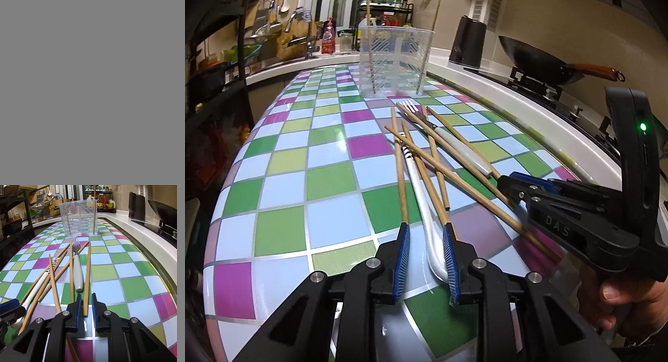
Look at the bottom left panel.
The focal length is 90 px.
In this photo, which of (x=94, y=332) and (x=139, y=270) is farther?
(x=139, y=270)

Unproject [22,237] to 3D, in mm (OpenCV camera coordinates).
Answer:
(-800, -451, 796)

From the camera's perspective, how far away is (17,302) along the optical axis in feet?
0.367

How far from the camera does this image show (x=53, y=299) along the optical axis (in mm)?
131

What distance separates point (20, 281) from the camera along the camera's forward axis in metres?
0.164

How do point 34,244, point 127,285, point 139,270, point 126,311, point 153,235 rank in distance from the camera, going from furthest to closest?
point 34,244, point 153,235, point 139,270, point 127,285, point 126,311

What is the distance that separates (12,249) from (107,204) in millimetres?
1318

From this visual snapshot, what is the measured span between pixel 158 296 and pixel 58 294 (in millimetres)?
175

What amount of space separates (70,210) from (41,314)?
352mm

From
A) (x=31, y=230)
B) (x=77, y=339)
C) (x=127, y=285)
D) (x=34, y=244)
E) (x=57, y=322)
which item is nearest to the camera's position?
(x=57, y=322)

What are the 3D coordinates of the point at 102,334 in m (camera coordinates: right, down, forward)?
(0.017, 0.076, 0.090)

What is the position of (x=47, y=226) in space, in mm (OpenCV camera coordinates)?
(-453, -521, 798)

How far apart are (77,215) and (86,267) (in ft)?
0.809

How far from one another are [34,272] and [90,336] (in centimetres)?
18.5

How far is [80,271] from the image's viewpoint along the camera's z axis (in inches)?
6.46

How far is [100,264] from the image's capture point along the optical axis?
0.628 feet

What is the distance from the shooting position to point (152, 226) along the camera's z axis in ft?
1.209

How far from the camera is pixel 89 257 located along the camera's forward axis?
21.1cm

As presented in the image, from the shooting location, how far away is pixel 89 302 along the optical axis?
0.412 feet

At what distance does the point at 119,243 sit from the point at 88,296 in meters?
0.214

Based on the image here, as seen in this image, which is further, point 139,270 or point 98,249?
point 98,249

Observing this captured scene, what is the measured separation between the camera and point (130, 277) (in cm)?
15.5
